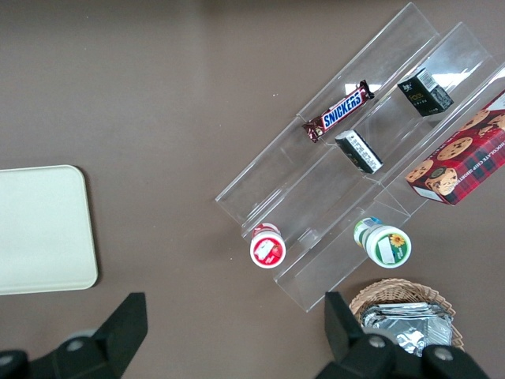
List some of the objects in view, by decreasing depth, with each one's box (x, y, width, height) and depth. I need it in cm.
1. wicker basket: [350, 279, 114, 71]; 62.5 cm
2. clear plastic tray: [216, 4, 281, 306]; 62.4 cm
3. chocolate candy bar: [303, 80, 71, 62]; 52.7 cm
4. chocolate candy bar: [335, 130, 48, 44]; 45.6 cm
5. small black box: [398, 69, 56, 47]; 45.2 cm
6. white green lidded cup: [354, 217, 57, 51]; 37.8 cm

